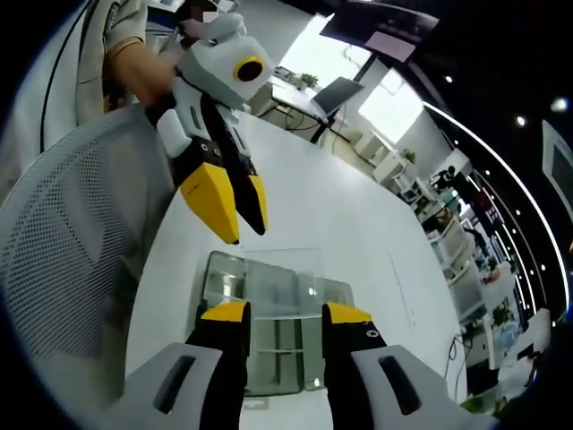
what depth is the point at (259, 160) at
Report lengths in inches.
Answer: 18.4 in.
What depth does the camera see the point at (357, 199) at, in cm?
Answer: 63.3 cm.
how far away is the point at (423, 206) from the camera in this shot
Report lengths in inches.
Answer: 131.6 in.
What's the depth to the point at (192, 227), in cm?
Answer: 26.3 cm.
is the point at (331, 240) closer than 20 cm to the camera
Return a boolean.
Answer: False
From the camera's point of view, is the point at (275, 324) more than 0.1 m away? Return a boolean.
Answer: True
